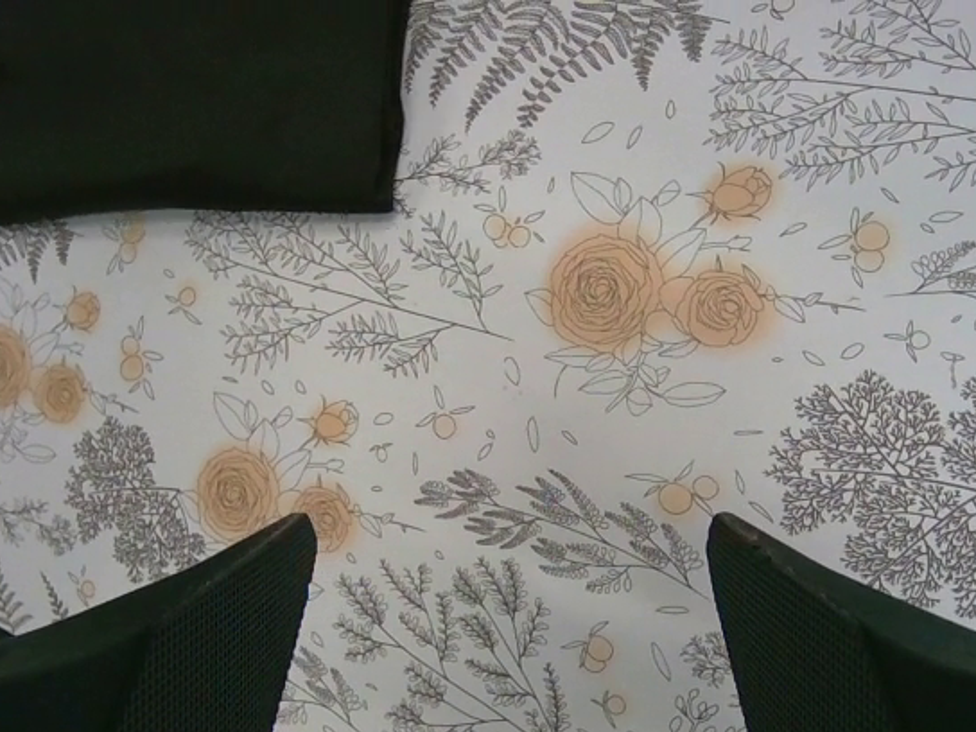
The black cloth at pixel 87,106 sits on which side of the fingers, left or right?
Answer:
left
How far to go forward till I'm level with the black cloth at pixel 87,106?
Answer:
22.5cm
